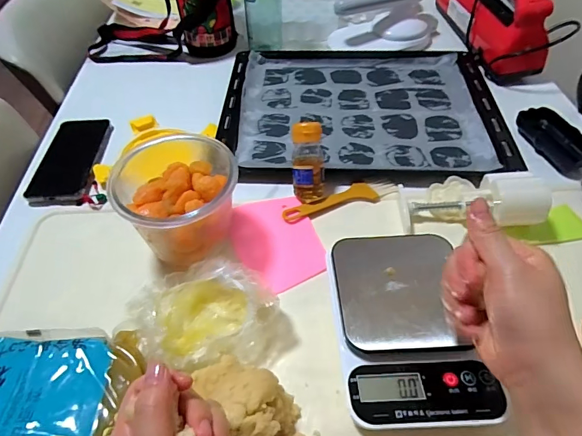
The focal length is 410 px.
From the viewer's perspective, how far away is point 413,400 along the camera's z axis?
13.41 inches

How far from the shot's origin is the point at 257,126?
0.602 m

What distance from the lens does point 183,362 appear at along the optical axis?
35.8cm

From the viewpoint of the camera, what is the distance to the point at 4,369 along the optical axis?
326 mm

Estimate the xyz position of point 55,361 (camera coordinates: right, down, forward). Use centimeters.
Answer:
(-19.6, 12.0, 32.9)

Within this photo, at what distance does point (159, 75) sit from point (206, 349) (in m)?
0.541

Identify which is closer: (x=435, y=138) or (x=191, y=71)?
(x=435, y=138)

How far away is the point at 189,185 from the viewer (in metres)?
0.404

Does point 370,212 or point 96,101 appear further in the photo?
point 96,101

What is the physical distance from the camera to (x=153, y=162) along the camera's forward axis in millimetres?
480

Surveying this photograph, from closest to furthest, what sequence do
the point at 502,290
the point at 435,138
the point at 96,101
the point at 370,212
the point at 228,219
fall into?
the point at 502,290
the point at 228,219
the point at 370,212
the point at 435,138
the point at 96,101

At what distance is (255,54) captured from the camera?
700 mm

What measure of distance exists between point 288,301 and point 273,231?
89mm

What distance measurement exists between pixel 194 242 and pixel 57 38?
1.771ft

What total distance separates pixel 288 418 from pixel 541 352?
0.193 m

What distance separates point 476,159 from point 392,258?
0.748 feet

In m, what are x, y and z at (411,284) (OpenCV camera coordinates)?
(0.113, 0.062, 0.392)

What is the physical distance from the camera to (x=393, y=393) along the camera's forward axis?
345 mm

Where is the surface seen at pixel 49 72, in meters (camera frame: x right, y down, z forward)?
(-0.399, -0.240, 0.649)

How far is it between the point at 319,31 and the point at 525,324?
0.636 metres

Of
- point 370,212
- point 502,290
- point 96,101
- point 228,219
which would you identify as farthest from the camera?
point 96,101

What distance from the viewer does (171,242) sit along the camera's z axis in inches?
15.87

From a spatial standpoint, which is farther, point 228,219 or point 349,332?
point 228,219
